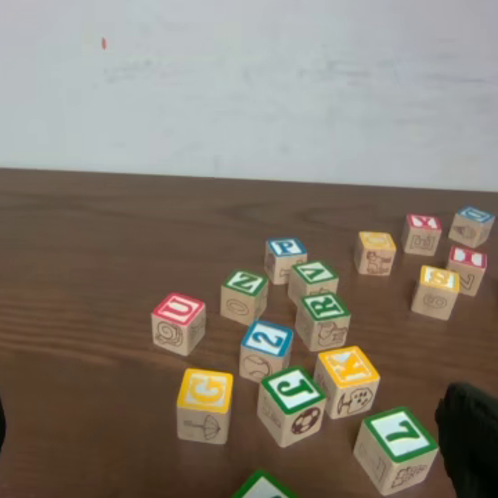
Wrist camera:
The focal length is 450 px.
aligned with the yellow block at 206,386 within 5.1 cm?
No.

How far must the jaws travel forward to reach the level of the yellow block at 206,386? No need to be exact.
0.13 m.

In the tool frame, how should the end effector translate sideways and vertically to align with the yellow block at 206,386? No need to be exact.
0.01 m left, 0.12 m down.

